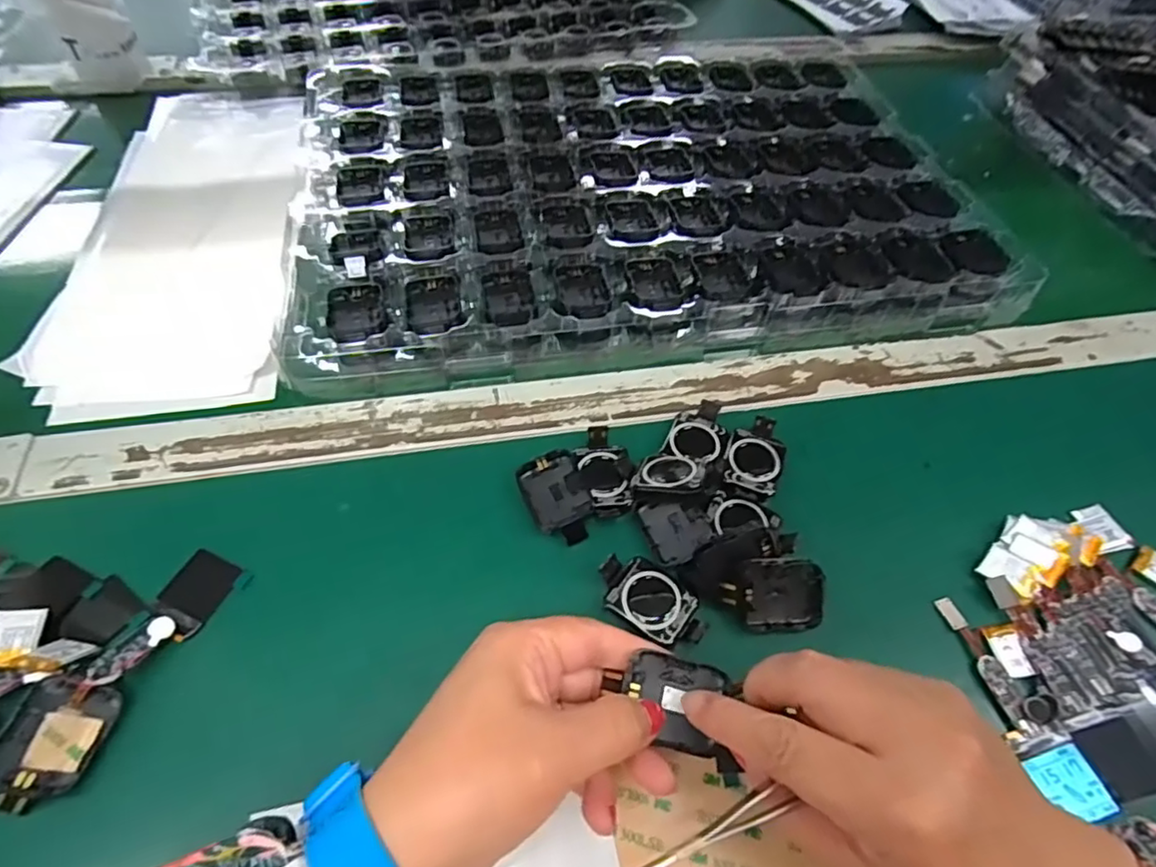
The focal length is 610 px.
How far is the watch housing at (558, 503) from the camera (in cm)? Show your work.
Edges: (538, 456), (577, 543)
Physical size ≈ 5.1 cm
Size in pixels = √((577 - 538)² + (543 - 456)²) = 95 px
Distance from the camera = focal length × physical size / size in pixels = 610 × 5.1 / 95 = 32.7 cm
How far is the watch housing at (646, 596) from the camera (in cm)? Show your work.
Edges: (602, 564), (702, 637)
Physical size ≈ 6.0 cm
Size in pixels = √((702 - 602)² + (637 - 564)²) = 124 px
Distance from the camera = focal length × physical size / size in pixels = 610 × 6.0 / 124 = 29.5 cm
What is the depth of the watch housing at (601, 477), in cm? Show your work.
Edges: (588, 428), (624, 512)
Physical size ≈ 5.0 cm
Size in pixels = √((624 - 588)² + (512 - 428)²) = 91 px
Distance from the camera = focal length × physical size / size in pixels = 610 × 5.0 / 91 = 33.5 cm
